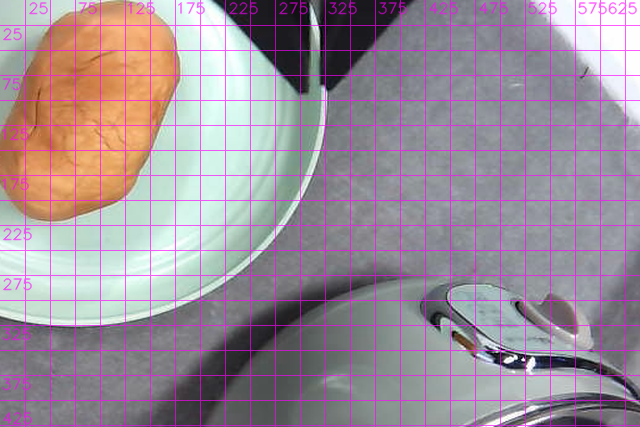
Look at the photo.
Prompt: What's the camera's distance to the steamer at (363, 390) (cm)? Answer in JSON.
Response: {"result_cm": 23.7}

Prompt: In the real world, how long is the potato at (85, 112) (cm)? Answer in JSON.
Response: {"result_cm": 8.8}

